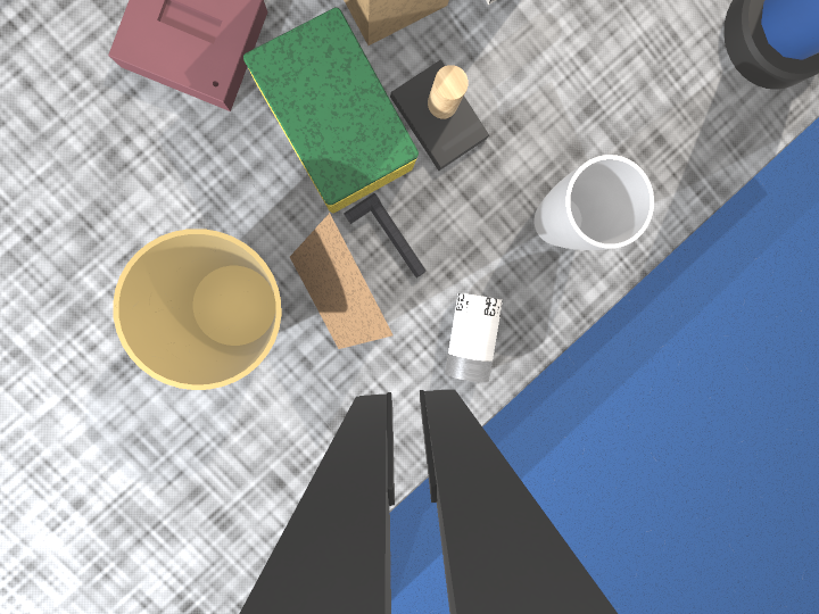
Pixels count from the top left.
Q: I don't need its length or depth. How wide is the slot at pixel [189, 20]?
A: 1.7 cm.
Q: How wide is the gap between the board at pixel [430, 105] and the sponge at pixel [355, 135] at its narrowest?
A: 1.0 cm.
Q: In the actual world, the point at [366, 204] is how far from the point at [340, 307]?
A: 8.3 cm.
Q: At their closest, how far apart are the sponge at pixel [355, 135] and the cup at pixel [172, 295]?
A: 5.8 cm.
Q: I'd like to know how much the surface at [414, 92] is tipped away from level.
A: 0°.
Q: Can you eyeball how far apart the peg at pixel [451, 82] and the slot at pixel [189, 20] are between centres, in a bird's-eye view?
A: 18.1 cm.
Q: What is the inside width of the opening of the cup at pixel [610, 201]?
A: 5.2 cm.
